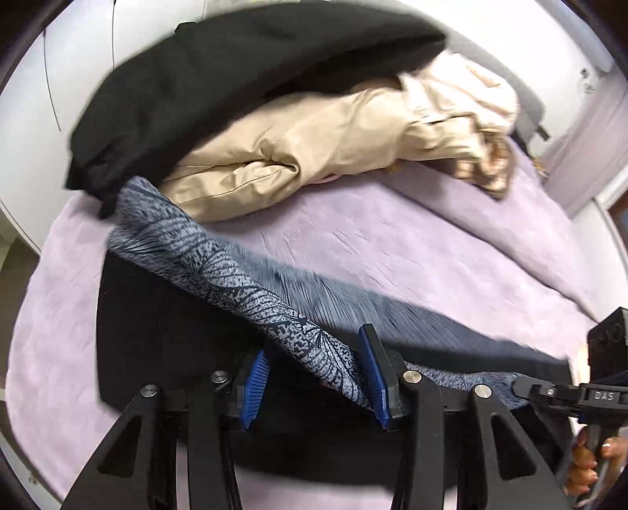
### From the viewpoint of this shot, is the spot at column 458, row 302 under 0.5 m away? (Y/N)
Y

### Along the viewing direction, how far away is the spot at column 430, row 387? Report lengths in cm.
Roughly 6.6 cm from the viewpoint.

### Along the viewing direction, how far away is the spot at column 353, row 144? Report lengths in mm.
225 mm.

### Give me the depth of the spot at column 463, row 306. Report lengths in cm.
Looks like 25.9 cm.

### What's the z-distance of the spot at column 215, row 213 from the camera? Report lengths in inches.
That's 8.2 in.

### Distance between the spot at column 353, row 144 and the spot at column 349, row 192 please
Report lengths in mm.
Roughly 71 mm.

